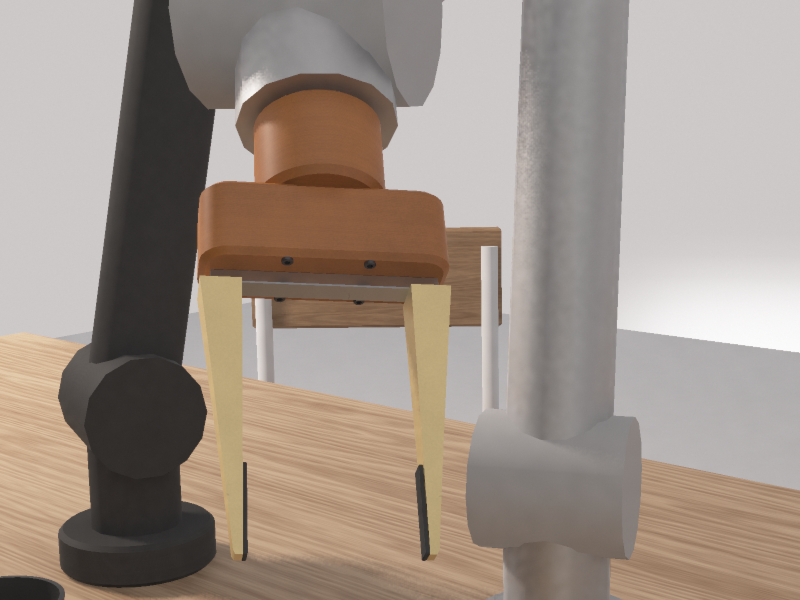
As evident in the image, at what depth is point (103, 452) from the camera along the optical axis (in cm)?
107.2

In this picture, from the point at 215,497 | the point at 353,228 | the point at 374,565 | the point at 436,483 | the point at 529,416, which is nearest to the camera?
the point at 436,483

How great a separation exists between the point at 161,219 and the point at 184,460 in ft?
0.65

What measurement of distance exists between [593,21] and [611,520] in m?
0.33

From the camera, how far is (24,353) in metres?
2.04

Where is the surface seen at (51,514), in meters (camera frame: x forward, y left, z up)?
(1.281, 0.331, -0.204)

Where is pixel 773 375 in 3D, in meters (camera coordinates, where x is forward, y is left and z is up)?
(4.881, -1.352, -0.273)

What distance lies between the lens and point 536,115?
896 millimetres

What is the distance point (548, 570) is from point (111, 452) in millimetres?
381

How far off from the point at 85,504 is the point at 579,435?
0.61 m

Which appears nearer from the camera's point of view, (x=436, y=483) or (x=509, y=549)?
(x=436, y=483)

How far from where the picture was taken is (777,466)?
3772 millimetres

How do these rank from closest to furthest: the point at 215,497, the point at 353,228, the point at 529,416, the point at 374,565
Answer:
the point at 353,228
the point at 529,416
the point at 374,565
the point at 215,497

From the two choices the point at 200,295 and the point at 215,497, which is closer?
the point at 200,295

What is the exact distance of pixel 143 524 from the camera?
111.1cm

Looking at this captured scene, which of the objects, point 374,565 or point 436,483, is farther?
point 374,565

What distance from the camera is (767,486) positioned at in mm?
1323

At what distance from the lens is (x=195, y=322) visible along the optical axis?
6167 mm

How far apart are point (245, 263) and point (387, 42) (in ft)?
0.40

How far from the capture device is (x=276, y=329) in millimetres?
5957

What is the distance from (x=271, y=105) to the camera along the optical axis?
584 mm

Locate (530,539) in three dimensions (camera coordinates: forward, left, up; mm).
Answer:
(887, -86, -158)

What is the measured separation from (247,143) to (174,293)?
0.50m
